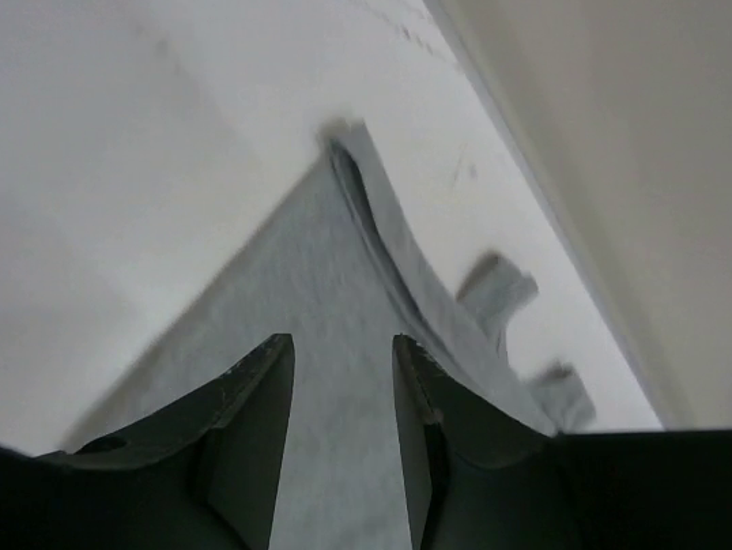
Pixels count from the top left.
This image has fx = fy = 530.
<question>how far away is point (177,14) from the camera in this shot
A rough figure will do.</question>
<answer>By my estimate, point (177,14) is 24 centimetres from the camera.</answer>
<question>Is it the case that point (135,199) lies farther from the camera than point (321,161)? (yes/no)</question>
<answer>No.</answer>
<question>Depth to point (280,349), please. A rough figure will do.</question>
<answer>Measured from the camera, point (280,349) is 14 centimetres away.</answer>
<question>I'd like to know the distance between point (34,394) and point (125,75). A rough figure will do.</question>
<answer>Point (125,75) lies at a distance from point (34,394) of about 14 centimetres.</answer>
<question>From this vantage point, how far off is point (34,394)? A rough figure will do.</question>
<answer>From where the picture was taken, point (34,394) is about 20 centimetres away.</answer>
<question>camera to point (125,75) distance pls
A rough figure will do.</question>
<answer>The picture puts point (125,75) at a depth of 23 centimetres.</answer>
